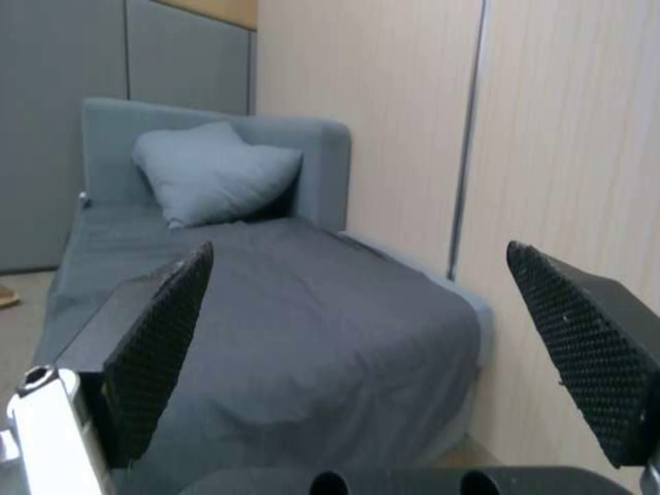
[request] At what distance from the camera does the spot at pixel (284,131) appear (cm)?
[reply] Approximately 128.0 cm.
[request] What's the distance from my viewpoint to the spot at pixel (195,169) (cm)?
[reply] Maybe 107.8 cm.
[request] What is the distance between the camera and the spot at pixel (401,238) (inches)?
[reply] Roughly 39.5 in from the viewpoint.
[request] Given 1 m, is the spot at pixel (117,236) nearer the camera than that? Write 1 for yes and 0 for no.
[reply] 1
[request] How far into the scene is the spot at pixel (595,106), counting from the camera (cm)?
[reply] About 59.3 cm.
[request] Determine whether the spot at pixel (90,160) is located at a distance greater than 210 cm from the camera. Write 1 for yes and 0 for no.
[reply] 0
